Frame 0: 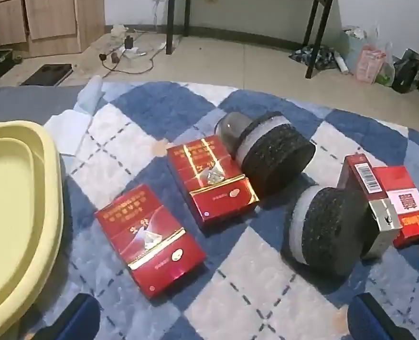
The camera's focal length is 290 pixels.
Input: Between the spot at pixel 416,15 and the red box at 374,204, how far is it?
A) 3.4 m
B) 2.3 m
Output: B)
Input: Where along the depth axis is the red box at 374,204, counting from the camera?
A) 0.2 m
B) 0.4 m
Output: A)
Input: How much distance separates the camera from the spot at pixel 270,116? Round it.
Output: 0.3 m
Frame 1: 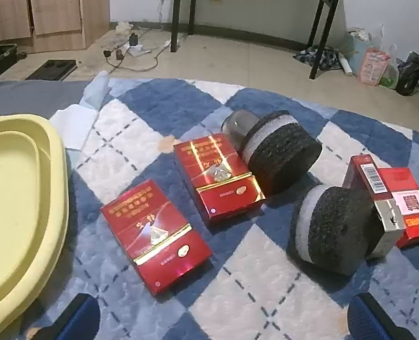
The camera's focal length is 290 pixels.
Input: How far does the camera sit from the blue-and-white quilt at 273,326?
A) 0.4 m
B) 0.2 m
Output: B)
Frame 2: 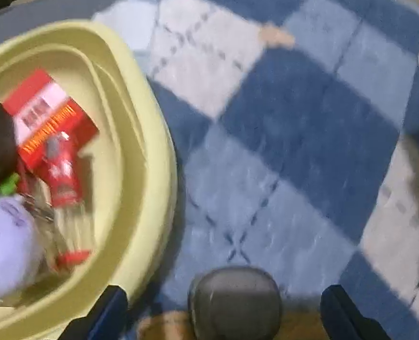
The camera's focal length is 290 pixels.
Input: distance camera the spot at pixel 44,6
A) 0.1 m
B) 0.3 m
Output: B)
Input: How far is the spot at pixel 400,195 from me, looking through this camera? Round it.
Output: 0.2 m
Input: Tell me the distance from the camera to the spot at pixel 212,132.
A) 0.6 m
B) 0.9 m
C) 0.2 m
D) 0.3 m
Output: C)
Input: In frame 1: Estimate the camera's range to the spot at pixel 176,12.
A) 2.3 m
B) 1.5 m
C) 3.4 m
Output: B)
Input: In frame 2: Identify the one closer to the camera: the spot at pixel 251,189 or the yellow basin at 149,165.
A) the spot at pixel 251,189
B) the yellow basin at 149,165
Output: B)
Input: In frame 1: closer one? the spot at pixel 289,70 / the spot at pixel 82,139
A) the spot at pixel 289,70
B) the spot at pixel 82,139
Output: B)
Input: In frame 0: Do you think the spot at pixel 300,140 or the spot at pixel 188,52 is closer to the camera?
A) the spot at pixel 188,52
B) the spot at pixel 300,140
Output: B)
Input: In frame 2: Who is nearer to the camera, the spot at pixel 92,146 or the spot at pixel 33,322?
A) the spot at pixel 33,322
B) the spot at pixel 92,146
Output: A)
